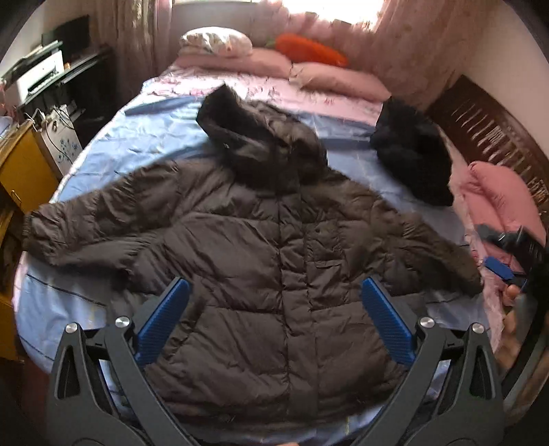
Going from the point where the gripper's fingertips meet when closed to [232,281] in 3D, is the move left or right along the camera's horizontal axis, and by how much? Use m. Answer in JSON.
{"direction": "left", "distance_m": 0.077}

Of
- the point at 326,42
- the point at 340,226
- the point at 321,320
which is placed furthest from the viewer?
the point at 326,42

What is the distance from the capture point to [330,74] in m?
0.948

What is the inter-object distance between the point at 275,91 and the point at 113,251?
3.005 ft

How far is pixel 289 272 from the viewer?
1.270 ft

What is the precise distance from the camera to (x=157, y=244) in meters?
0.350

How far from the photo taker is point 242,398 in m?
0.249

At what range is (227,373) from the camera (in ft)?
0.893

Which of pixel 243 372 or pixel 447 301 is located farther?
pixel 447 301

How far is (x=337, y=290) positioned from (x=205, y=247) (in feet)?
0.868

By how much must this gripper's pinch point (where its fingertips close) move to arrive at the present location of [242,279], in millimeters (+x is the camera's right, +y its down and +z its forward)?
(-60, 72, 231)

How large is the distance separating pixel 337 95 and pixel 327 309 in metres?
1.083

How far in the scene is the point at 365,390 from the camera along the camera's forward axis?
0.273m

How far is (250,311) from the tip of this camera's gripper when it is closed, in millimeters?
242

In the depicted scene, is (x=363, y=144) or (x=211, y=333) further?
(x=363, y=144)

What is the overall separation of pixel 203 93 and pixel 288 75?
1.672 feet

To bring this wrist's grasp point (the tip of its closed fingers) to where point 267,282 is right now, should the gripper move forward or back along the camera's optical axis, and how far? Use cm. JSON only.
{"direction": "forward", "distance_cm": 23.8}

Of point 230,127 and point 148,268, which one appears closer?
point 148,268

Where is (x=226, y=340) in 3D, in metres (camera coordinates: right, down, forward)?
(-0.082, 0.198, 0.299)

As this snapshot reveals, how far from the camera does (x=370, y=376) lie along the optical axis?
287 mm

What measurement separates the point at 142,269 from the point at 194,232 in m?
0.126

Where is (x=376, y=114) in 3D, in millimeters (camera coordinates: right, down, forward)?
(538, -566, 944)

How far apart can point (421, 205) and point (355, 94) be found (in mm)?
786

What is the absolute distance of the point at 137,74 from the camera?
3.366ft

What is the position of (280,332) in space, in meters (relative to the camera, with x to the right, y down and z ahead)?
(0.007, 0.191, 0.321)

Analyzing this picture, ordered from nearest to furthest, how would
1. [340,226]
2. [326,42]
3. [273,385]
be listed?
[273,385] → [340,226] → [326,42]

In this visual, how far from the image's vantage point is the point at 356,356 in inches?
12.25
